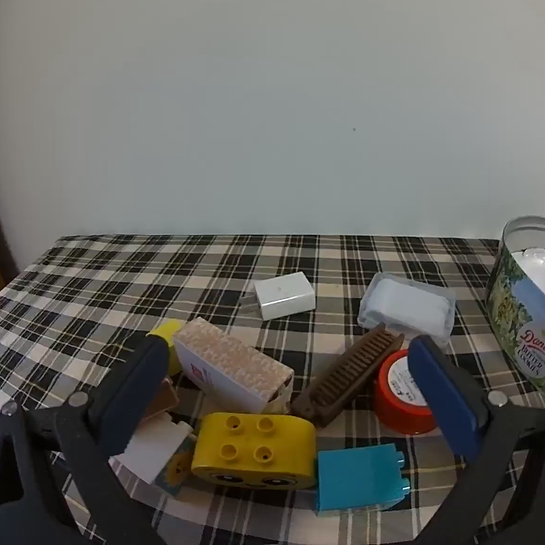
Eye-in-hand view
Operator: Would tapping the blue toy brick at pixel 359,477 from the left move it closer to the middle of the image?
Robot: no
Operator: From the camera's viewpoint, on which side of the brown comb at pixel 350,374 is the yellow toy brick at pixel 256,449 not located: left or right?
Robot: right
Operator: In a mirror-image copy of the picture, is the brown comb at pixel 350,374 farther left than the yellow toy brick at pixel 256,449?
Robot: yes
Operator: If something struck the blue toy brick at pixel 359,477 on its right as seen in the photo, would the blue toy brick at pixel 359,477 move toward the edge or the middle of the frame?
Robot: the middle
